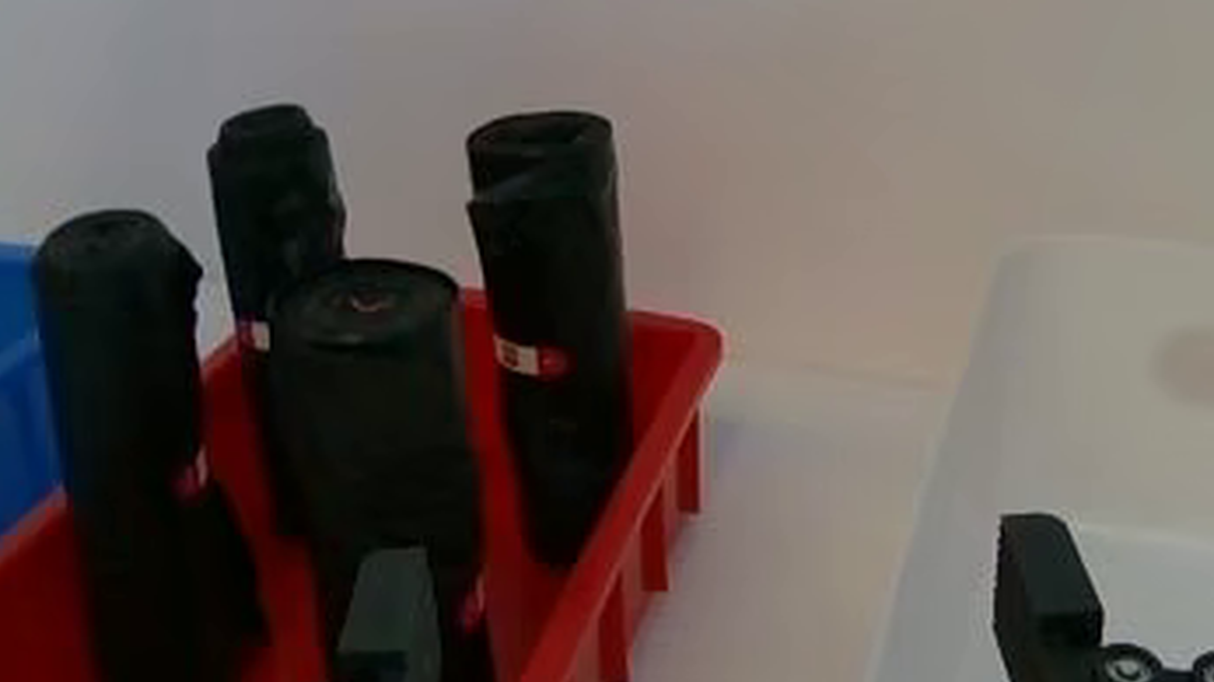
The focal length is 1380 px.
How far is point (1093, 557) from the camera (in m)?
0.487
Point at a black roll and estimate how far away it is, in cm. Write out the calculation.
Position in the image: (544, 169)
Endpoints: (497, 343), (627, 333)
Size in pixels = sqrt((627 - 497)^2 + (343 - 333)^2) = 130 px
Actual size: about 4.3 cm
Depth = focal length * actual size / size in pixels = 1380 * 4.3 / 130 = 45.6 cm
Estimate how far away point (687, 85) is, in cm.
58.6
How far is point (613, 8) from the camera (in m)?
0.583
